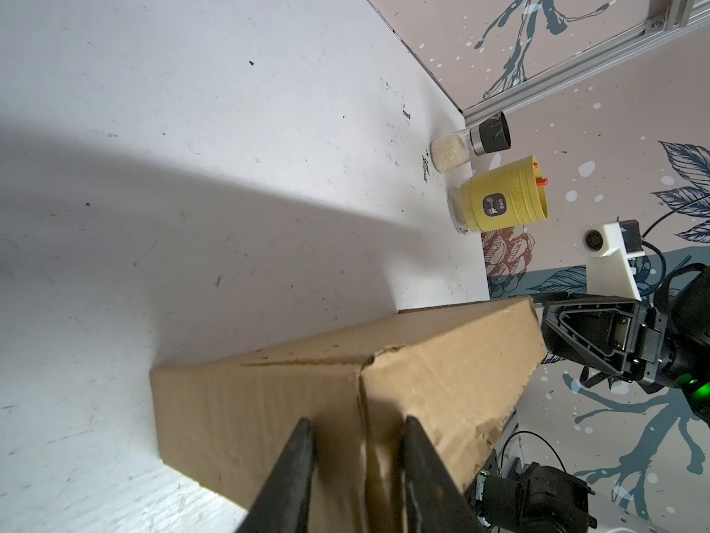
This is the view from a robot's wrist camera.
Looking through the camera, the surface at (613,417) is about 639mm away.
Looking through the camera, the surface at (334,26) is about 383mm away.
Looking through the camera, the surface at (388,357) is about 98mm away.
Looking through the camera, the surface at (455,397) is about 127mm away.
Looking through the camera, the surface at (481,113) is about 815mm away.
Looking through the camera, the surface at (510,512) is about 444mm away.
